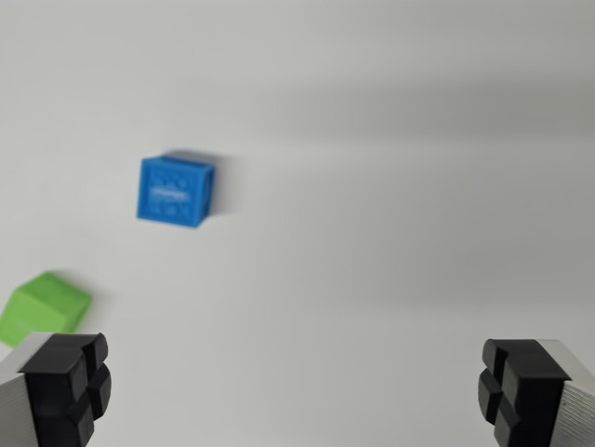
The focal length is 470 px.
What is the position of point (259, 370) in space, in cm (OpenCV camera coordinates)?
(-4.7, 15.3, 49.9)

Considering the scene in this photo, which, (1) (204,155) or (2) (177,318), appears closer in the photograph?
(1) (204,155)

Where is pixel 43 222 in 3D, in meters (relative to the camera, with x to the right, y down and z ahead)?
(-0.258, -0.003, 0.469)

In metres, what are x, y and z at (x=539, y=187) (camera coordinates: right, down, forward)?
(0.229, -0.036, 0.460)

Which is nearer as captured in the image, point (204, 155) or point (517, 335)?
point (204, 155)

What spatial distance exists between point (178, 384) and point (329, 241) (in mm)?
222

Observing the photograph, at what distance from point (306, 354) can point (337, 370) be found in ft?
0.121

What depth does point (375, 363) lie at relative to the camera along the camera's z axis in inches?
19.55

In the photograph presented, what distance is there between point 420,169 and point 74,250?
352mm

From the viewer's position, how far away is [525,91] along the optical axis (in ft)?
1.454

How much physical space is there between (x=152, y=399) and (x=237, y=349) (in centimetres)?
10.9

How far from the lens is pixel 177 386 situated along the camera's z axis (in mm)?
503

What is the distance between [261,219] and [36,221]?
0.222m

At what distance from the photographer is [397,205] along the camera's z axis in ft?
1.523

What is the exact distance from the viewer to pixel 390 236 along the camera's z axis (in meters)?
0.470

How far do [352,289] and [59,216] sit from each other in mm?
300

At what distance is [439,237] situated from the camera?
47.0 cm

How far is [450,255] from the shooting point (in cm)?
47.4

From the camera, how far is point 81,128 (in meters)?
0.452

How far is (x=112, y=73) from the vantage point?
1.450 ft

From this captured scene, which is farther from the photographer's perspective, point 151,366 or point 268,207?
point 151,366
